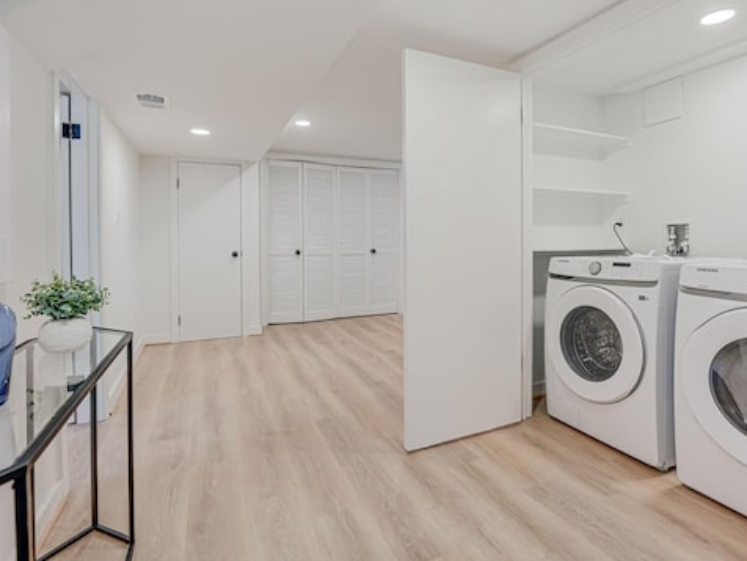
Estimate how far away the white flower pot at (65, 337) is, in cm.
114.6
